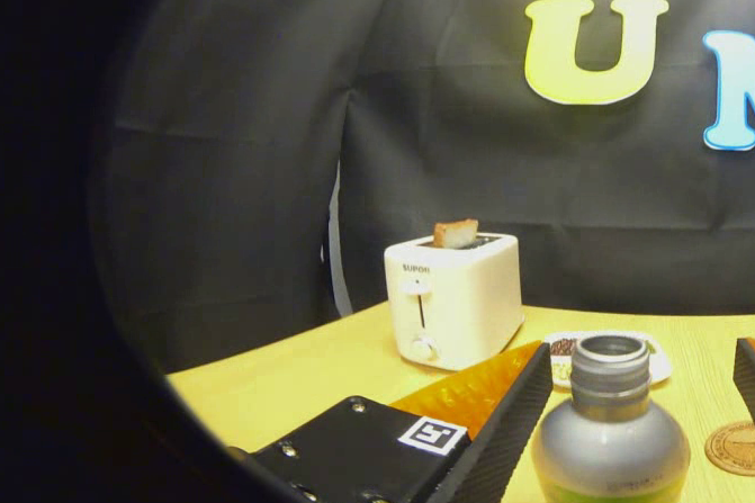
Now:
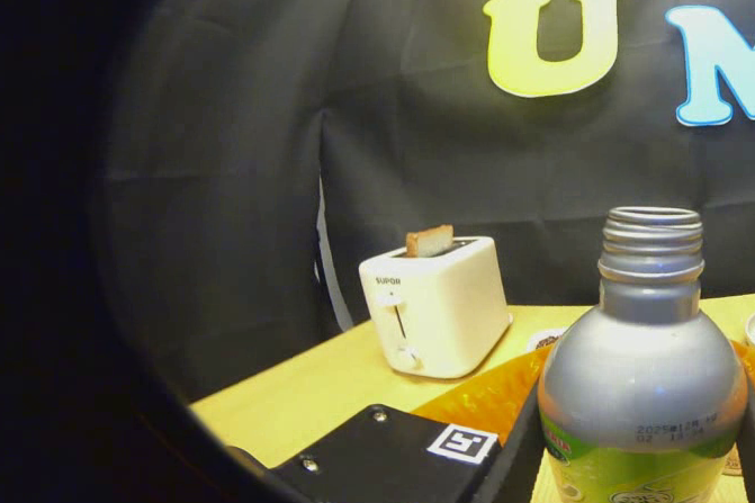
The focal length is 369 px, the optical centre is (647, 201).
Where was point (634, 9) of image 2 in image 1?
[672, 28]
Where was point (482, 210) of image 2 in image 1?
[503, 209]
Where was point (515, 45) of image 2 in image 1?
[554, 51]
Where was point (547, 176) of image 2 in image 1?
[572, 183]
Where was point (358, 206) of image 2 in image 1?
[375, 191]
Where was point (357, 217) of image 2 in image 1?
[373, 202]
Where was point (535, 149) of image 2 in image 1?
[563, 155]
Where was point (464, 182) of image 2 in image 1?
[487, 180]
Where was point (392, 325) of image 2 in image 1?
[411, 314]
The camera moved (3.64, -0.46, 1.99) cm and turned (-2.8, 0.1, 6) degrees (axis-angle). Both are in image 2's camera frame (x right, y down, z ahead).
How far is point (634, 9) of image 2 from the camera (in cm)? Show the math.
Match in image 1: (672, 28)
Lens distortion: too large to triangulate
Estimated depth ≈ 66.3 cm
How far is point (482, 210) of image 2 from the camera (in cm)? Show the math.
Match in image 1: (503, 209)
Lens distortion: too large to triangulate
Estimated depth ≈ 67.1 cm
